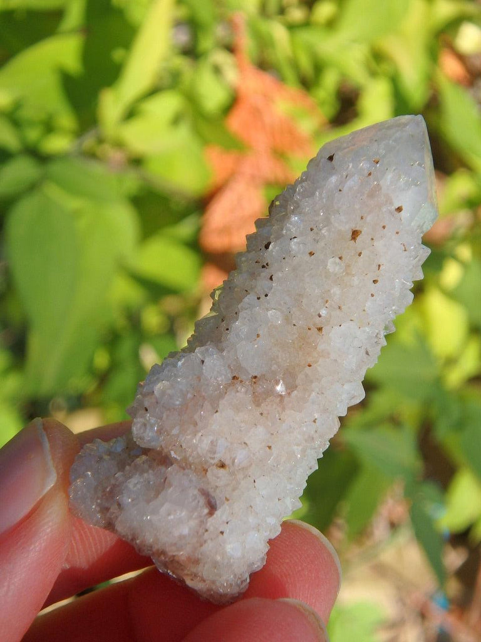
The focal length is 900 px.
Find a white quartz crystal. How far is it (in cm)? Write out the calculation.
Position in the image: (267, 367)
Opposite edges: (151, 555), (421, 120)
Size in pixels = √((421 - 151)² + (555 - 120)²) = 512 px
Actual size ≈ 7.9 cm
Depth = focal length · actual size / size in pixels = 900 · 7.9 / 512 = 13.9 cm
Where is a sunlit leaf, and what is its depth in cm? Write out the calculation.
Position in the image: (64, 281)
Opposite edges: (51, 393), (76, 200)
Size in pixels = √((76 - 51)² + (393 - 200)²) = 195 px
Actual size ≈ 4.6 cm
Depth = focal length · actual size / size in pixels = 900 · 4.6 / 195 = 21.2 cm
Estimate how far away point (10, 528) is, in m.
0.14
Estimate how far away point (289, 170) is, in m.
0.26
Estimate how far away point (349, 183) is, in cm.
13.3
